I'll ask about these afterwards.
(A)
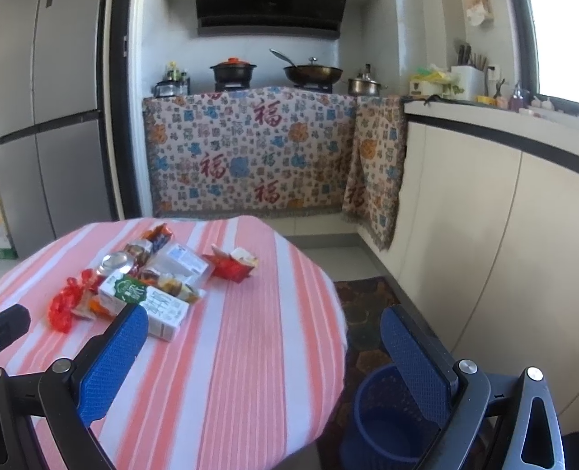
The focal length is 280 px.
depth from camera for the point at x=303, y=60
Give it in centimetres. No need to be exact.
In this image, the depth of the point at x=303, y=60 is roughly 144 centimeters.
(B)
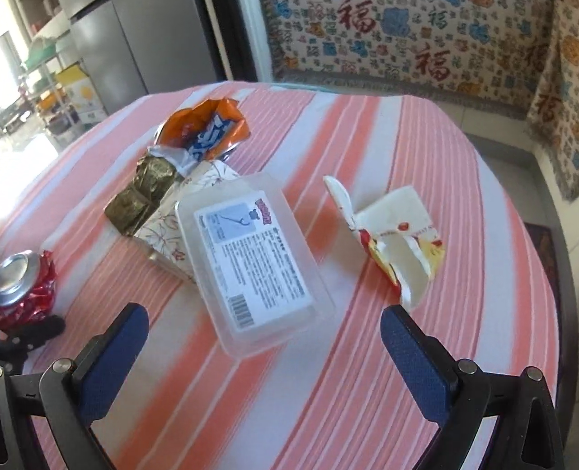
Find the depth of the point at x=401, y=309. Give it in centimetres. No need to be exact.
The distance between the lens and the point at x=401, y=309 is 10 centimeters.
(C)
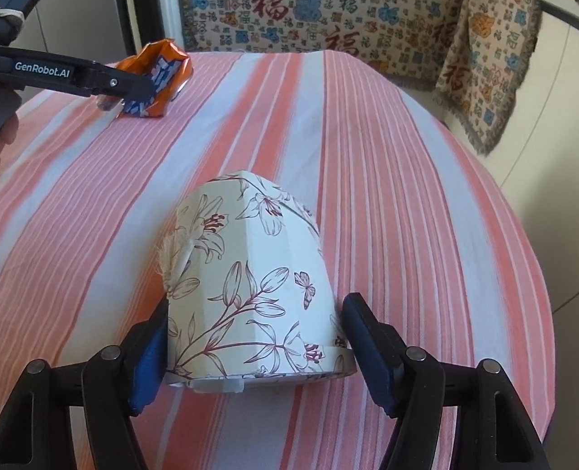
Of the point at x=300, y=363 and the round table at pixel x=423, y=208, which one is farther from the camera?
Given the round table at pixel x=423, y=208 and the point at x=300, y=363, the farther one from the lens is the round table at pixel x=423, y=208.
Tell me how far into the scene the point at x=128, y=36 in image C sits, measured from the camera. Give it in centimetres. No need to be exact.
From where the picture was taken, the point at x=128, y=36 in image C is about 67 centimeters away.
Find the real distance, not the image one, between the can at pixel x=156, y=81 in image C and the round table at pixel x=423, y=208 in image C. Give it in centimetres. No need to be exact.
The 3D distance between the can at pixel x=156, y=81 in image C and the round table at pixel x=423, y=208 in image C comes to 22 centimeters.
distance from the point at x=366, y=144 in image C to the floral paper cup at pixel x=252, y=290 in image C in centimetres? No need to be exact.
In the real scene, the point at x=366, y=144 in image C and the floral paper cup at pixel x=252, y=290 in image C are separated by 14 centimeters, point to point.
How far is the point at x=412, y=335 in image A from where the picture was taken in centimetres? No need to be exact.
As far as I can tell, the point at x=412, y=335 in image A is 9 centimeters from the camera.
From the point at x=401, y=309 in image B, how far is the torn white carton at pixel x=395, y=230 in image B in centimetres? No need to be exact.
The vector from the point at x=401, y=309 in image B to the torn white carton at pixel x=395, y=230 in image B has a length of 8 centimeters.
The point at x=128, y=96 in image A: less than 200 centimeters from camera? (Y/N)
Y.
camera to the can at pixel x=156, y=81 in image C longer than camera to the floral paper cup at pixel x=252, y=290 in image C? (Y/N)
Y.
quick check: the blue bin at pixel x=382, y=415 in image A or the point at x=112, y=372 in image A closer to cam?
Measured from the camera, the closer of the blue bin at pixel x=382, y=415 in image A and the point at x=112, y=372 in image A is the point at x=112, y=372 in image A.
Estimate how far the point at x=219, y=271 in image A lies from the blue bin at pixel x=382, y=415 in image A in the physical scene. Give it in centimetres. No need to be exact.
The Euclidean distance from the blue bin at pixel x=382, y=415 in image A to the point at x=219, y=271 in image A measures 58 centimeters.
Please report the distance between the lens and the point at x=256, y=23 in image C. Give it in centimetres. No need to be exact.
The camera is separated from the point at x=256, y=23 in image C by 72 centimeters.
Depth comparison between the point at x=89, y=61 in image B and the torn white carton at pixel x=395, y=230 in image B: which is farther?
Of the point at x=89, y=61 in image B and the torn white carton at pixel x=395, y=230 in image B, the one farther from the camera is the point at x=89, y=61 in image B.
